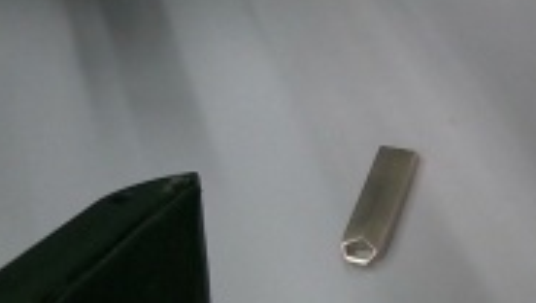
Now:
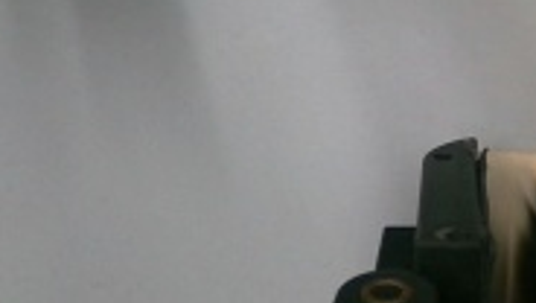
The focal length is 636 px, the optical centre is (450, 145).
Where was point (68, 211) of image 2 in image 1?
hidden
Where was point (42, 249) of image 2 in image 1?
hidden
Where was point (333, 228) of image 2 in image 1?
[288, 203]
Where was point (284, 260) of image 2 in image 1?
[259, 224]
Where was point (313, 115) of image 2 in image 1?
[274, 144]
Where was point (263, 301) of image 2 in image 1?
[248, 247]
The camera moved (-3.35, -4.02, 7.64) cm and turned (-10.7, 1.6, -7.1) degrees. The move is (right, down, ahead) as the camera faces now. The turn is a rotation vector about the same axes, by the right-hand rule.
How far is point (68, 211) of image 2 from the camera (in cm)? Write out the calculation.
In image 1: hidden, so can't triangulate
Depth ≈ 12.0 cm
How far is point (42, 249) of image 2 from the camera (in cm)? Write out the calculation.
In image 1: hidden, so can't triangulate
Depth ≈ 11.7 cm
